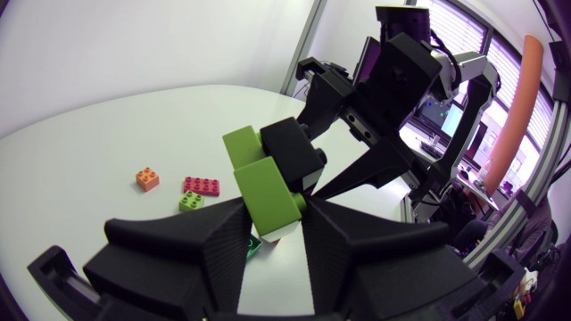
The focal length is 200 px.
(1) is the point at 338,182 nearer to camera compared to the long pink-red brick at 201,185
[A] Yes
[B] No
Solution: A
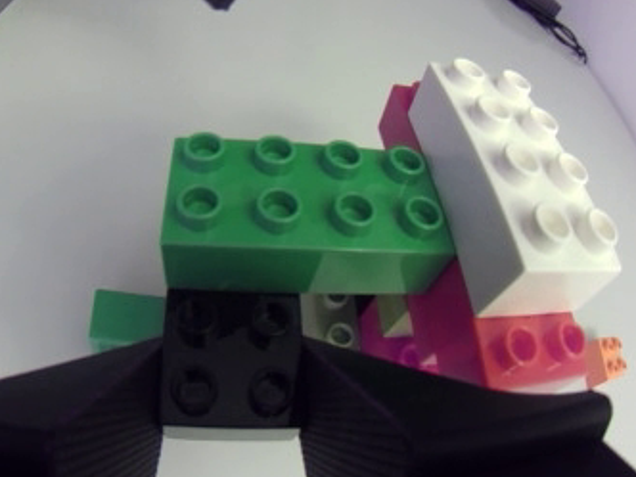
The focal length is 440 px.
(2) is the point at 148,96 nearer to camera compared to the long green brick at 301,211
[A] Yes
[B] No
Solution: B
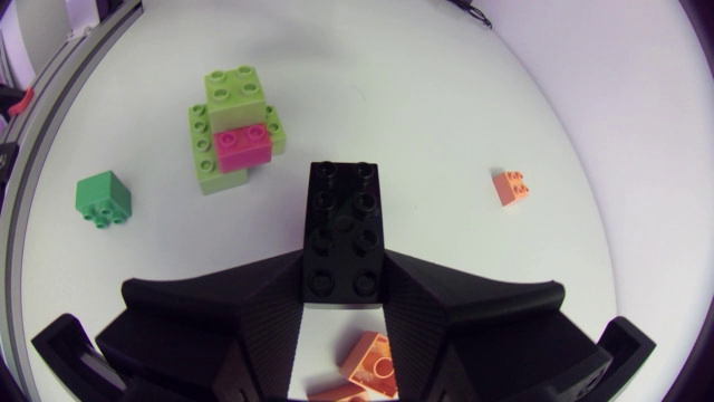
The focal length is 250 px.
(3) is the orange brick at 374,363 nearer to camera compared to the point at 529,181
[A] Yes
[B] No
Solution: A
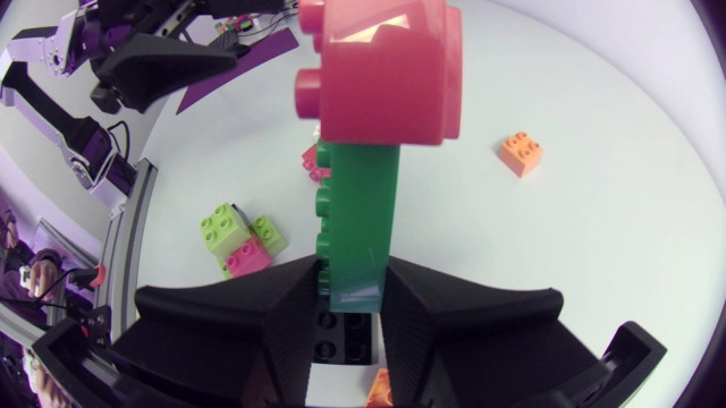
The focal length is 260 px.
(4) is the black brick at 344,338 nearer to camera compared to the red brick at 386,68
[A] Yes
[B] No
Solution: B
